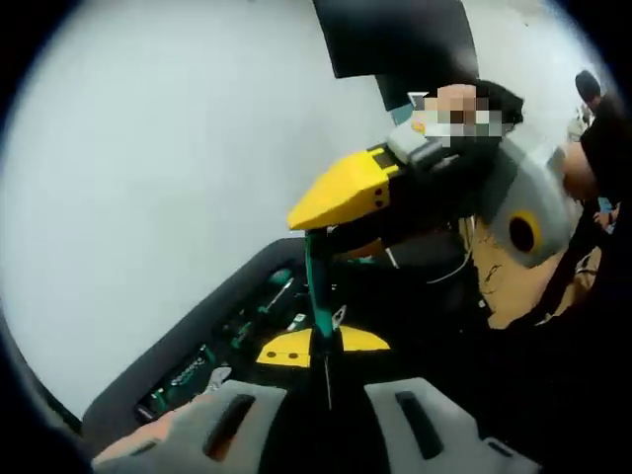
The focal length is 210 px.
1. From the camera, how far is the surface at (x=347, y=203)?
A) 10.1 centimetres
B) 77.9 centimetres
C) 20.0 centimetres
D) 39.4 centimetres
A)
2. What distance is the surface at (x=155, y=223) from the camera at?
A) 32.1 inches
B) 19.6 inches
B)
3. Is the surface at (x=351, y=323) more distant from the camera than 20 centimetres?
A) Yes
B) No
A)
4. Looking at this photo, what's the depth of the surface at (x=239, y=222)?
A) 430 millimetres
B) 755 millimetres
B)
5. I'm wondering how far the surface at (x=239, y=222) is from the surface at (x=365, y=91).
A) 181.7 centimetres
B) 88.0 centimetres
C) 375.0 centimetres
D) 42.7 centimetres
A)
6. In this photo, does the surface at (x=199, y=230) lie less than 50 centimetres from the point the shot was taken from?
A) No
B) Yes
A)
